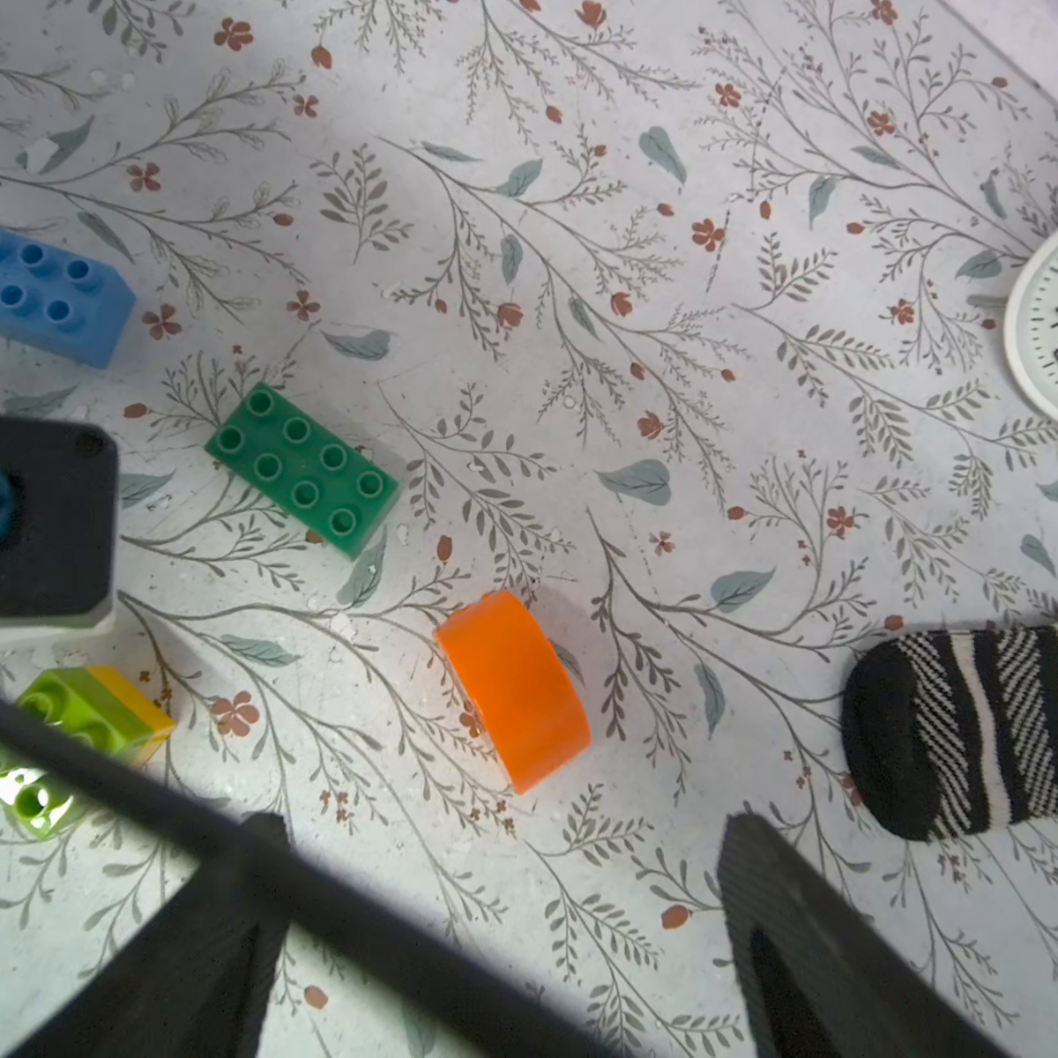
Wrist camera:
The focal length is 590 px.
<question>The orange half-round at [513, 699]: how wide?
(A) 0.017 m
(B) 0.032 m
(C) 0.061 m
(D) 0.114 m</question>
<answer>B</answer>
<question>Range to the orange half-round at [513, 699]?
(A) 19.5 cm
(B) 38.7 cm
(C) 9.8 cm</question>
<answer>A</answer>
